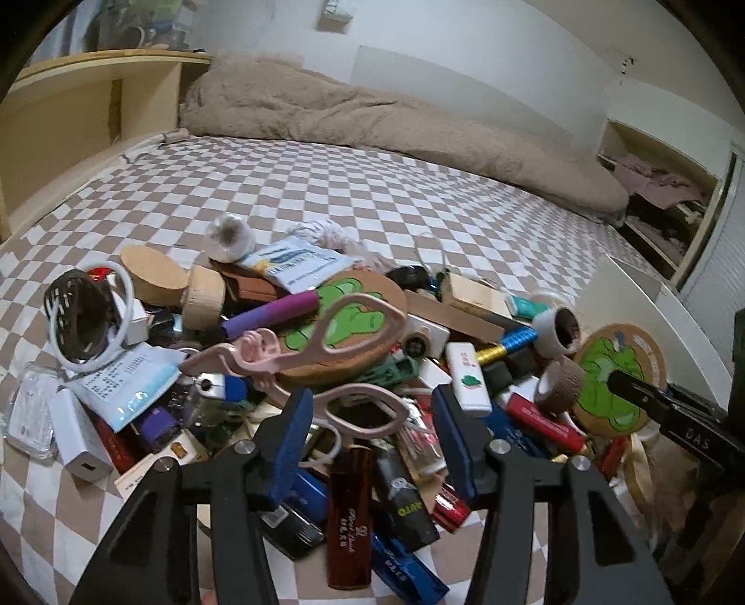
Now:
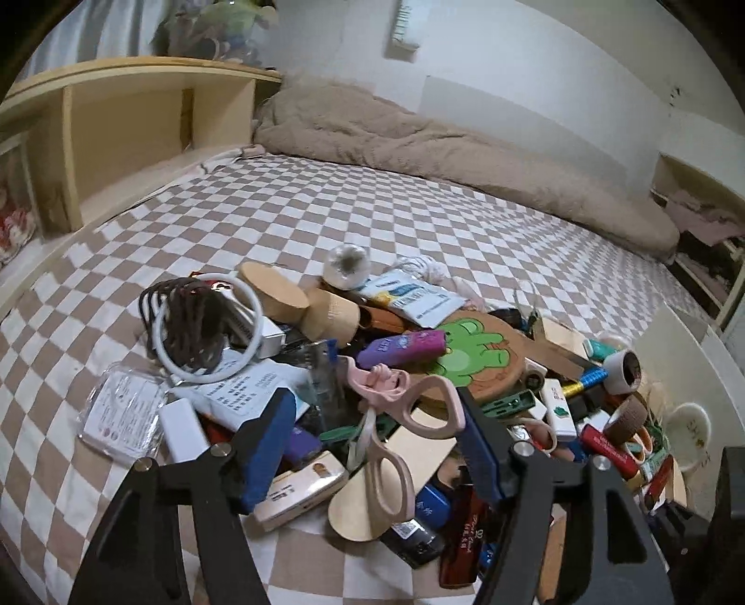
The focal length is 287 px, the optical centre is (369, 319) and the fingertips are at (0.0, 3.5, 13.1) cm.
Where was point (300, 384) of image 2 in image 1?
[166, 365]
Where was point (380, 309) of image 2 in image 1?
[256, 278]
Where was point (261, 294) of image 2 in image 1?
[135, 278]
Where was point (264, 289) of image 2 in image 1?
[136, 273]
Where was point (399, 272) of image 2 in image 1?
[292, 238]
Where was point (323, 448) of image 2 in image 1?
[178, 427]
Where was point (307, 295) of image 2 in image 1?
[187, 273]
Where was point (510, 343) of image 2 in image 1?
[389, 303]
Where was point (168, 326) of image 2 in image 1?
[59, 321]
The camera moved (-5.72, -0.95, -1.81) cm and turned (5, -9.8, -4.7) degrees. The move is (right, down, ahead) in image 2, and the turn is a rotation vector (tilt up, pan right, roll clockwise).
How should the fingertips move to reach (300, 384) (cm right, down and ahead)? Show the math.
Same point in image 1: (166, 365)
Lens distortion: too large to triangulate
Depth ≈ 17.1 cm
Right of the camera ≈ -4.3 cm
Down from the camera ≈ 4.0 cm
From the fingertips = (right, down, depth) - fingertips = (-4.3, 4.0, 17.1) - (0.0, 3.5, 13.1) = (-4.3, 0.5, 4.0) cm
Is that point where the fingertips would close? no
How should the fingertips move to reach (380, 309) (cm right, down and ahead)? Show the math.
Same point in image 1: (256, 278)
Lens distortion: too large to triangulate
Depth ≈ 24.4 cm
Right of the camera = (x - centre x) * depth / focal length = (380 - 369) * 24.4 / 287 = 0.9 cm
Down from the camera = (y - centre y) * depth / focal length = (309 - 319) * 24.4 / 287 = -0.9 cm
From the fingertips = (right, down, depth) - fingertips = (0.9, -0.9, 24.4) - (0.0, 3.5, 13.1) = (0.9, -4.4, 11.3) cm
Is that point where the fingertips would close? no
